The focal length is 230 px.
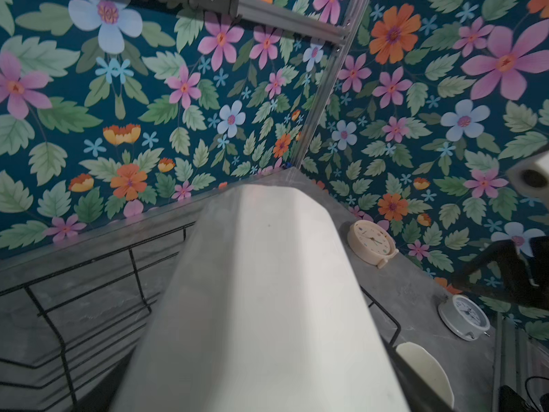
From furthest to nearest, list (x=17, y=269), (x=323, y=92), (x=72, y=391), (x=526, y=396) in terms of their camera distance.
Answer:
(x=323, y=92)
(x=526, y=396)
(x=17, y=269)
(x=72, y=391)

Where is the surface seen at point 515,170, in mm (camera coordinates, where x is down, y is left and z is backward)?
(-32, -235, -235)

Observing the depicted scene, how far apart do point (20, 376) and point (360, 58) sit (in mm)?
927

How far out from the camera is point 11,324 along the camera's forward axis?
30.7cm

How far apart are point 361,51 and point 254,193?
757 mm

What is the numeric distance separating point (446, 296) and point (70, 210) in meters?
0.885

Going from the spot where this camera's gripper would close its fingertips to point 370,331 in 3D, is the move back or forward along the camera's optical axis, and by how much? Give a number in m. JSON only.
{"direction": "back", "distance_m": 0.031}

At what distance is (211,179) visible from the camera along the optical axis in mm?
642

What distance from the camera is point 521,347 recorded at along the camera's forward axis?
57.6 cm

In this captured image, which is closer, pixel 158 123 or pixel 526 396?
pixel 158 123

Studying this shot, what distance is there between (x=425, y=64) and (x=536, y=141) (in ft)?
0.923

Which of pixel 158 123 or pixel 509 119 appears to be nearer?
pixel 158 123

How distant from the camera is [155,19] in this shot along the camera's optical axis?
350mm

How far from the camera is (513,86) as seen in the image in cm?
51.1

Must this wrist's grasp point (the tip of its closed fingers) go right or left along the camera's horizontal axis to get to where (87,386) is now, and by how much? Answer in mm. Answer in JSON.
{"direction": "left", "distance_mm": 47}

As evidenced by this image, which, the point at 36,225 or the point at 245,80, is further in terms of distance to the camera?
the point at 245,80

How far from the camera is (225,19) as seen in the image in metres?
0.424

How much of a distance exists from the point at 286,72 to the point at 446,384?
67.0 cm

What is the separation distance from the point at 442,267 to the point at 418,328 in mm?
267

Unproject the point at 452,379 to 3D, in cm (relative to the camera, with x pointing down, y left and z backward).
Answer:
(31.7, -34.7, -46.1)

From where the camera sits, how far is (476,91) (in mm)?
549

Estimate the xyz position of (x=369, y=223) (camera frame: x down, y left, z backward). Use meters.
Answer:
(0.050, -0.277, -0.689)

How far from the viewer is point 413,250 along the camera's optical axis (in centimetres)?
74.3

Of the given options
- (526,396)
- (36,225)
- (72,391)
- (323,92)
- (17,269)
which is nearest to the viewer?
(72,391)

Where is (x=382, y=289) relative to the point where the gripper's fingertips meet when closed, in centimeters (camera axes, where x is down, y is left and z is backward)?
(14.0, -26.7, -47.9)

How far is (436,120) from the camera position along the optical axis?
24.08 inches

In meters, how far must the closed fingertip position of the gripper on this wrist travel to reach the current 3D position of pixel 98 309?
0.394
